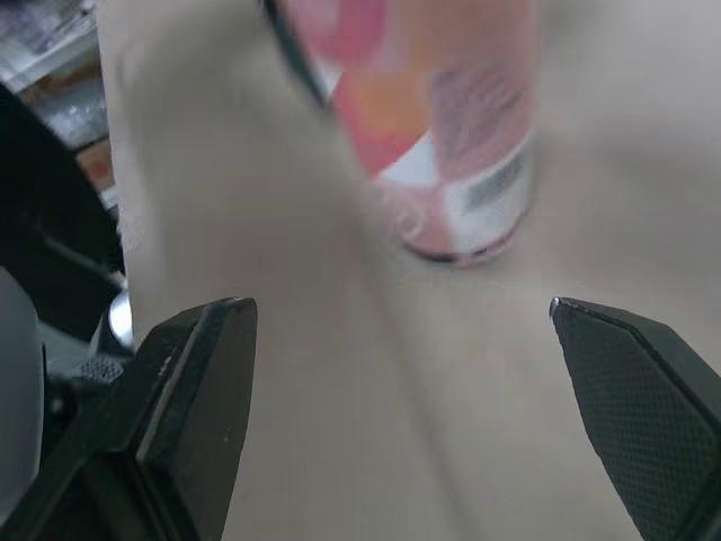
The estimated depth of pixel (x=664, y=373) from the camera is 6.6 centimetres.
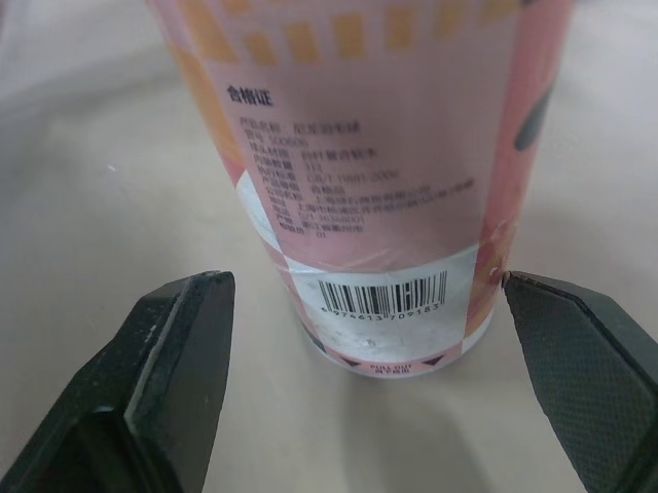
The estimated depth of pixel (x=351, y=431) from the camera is 10.4 centimetres.
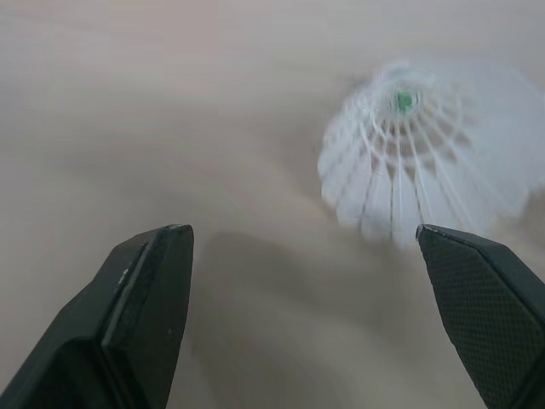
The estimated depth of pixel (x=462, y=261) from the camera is 7.8 centimetres.
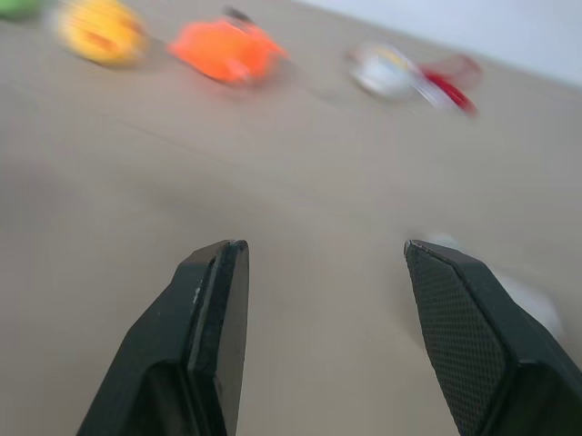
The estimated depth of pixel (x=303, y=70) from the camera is 38.0 centimetres.
